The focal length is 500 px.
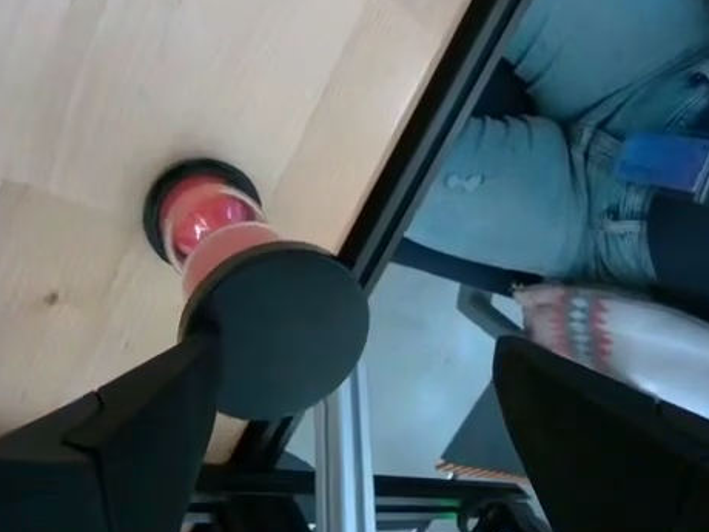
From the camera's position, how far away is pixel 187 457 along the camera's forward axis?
84 mm

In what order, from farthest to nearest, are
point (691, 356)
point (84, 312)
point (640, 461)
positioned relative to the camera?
point (691, 356), point (84, 312), point (640, 461)

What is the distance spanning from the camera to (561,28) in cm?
42.6

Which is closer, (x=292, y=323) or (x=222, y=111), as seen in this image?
(x=292, y=323)

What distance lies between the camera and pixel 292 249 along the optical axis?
114mm

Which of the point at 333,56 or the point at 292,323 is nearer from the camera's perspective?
the point at 292,323

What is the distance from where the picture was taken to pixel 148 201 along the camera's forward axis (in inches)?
7.11

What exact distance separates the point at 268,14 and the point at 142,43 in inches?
1.89

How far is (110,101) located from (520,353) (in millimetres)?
151

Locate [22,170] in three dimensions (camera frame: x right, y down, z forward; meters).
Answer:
(-0.111, -0.032, 0.156)

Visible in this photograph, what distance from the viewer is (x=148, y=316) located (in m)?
0.201

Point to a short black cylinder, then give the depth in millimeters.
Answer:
(272, 327), 115 millimeters

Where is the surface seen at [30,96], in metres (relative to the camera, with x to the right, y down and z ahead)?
(-0.103, -0.054, 0.149)

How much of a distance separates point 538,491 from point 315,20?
0.577 ft

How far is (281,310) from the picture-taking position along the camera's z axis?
0.115 m

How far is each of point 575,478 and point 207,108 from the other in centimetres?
16.4

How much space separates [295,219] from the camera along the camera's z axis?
0.223 meters

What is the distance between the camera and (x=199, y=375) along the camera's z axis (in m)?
0.088
